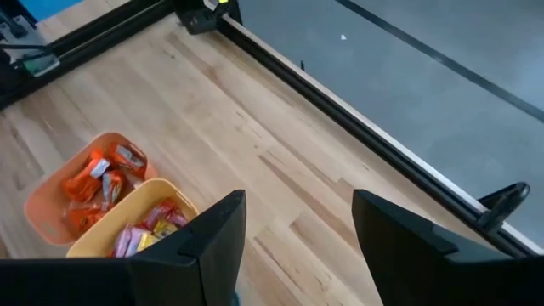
Comparing distances from the fingertips to the yellow tray seen at (x=93, y=246) and to the orange tray seen at (x=48, y=202), the shorter one belongs to the yellow tray.
